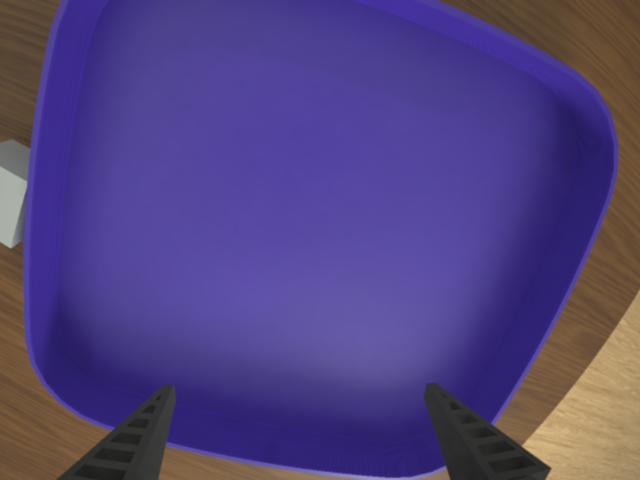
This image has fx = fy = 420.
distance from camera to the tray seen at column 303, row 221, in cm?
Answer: Close to 22 centimeters.
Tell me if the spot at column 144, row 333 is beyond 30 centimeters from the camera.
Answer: no
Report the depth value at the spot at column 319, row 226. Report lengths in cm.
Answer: Maybe 22 centimeters.
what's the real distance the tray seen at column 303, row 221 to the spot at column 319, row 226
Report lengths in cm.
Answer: 1 centimeter or so.
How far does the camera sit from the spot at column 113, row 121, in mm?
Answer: Estimated at 188 millimeters.
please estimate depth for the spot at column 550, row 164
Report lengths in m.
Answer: The spot at column 550, row 164 sits about 0.22 meters away.
